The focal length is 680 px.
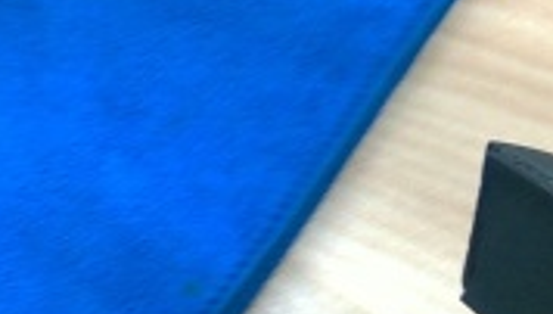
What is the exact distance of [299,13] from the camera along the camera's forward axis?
0.18m

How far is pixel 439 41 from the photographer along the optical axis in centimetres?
17.7

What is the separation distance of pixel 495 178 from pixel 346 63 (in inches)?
3.16

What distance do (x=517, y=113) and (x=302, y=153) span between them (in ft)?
0.16

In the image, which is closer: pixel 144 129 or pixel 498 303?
pixel 498 303

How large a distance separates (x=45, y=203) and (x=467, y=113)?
9.8 cm

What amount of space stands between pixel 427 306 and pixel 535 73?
6.6 cm

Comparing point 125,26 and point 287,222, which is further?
point 125,26

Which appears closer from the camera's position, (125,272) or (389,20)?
(125,272)

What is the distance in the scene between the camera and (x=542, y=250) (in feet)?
0.29

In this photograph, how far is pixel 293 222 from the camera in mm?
146

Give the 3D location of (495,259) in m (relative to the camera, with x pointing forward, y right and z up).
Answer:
(0.095, 0.027, -0.013)

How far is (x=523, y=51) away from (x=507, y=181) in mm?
95

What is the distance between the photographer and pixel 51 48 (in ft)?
0.55

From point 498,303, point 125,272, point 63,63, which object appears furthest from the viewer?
point 63,63

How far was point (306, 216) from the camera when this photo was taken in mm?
149

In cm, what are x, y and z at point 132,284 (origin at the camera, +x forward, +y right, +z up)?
(13.6, -3.0, -2.6)

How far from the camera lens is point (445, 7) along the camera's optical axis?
7.12 inches

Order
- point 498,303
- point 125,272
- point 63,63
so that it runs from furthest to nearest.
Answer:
1. point 63,63
2. point 125,272
3. point 498,303

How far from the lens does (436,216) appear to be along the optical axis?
0.15m

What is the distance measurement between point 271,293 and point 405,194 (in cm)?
3.7

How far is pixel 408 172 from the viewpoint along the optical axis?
15.7cm

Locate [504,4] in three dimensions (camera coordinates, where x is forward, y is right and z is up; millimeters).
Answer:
(184, 56, 39)
